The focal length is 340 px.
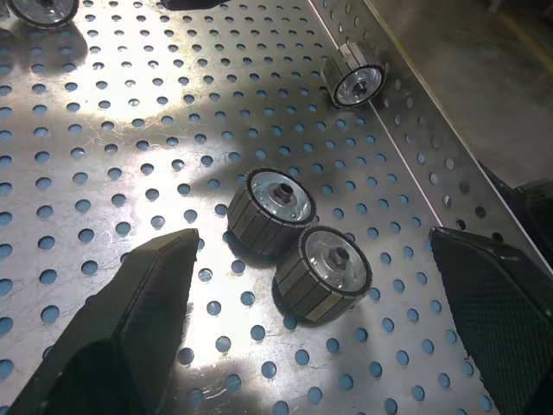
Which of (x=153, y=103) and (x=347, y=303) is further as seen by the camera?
(x=153, y=103)

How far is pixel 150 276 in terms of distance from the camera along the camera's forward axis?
0.071 metres

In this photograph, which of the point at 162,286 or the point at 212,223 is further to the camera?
the point at 212,223

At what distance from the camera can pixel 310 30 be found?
257 mm

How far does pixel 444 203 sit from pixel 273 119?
109 millimetres

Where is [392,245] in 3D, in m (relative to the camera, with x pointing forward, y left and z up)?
(0.176, -0.060, -0.019)

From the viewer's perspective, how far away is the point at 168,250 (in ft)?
0.269

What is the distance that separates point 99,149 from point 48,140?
0.023m

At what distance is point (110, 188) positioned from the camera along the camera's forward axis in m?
0.153

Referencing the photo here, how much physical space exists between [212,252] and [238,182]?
0.129 feet

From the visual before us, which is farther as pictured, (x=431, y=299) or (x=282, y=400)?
(x=431, y=299)

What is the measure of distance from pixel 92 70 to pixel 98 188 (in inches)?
3.08

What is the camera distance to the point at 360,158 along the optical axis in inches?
8.05

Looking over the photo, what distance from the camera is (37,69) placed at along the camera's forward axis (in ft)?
0.581

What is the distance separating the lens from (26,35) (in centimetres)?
18.6

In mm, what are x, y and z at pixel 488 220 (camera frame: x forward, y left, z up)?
(170, -107, -6)

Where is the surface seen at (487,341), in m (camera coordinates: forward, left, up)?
(0.074, -0.046, -0.029)

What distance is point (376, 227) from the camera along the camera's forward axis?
0.591ft

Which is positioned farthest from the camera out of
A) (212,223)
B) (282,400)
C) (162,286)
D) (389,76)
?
(389,76)

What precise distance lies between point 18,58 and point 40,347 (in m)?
0.151

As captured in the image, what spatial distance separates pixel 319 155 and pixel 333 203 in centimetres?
3.2

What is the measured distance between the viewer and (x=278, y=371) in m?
0.132

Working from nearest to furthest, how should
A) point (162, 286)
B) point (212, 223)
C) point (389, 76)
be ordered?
point (162, 286) → point (212, 223) → point (389, 76)
